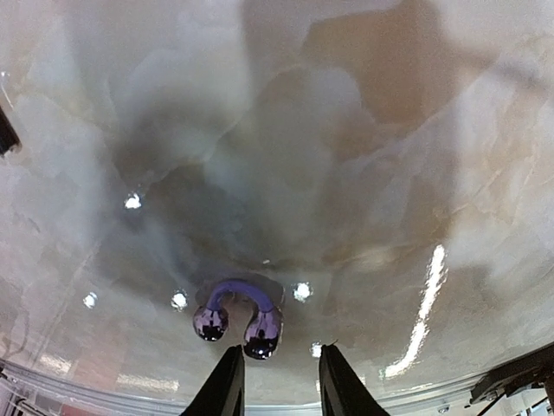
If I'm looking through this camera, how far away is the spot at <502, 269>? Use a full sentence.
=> Measured from the camera, the spot at <502, 269> is 8 centimeters away.
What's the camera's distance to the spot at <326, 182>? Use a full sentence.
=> In this image, the depth of the spot at <326, 182> is roughly 7 centimeters.
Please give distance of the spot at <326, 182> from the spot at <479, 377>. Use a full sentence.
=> Between the spot at <326, 182> and the spot at <479, 377>, the distance is 22 centimeters.
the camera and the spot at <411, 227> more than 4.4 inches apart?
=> no
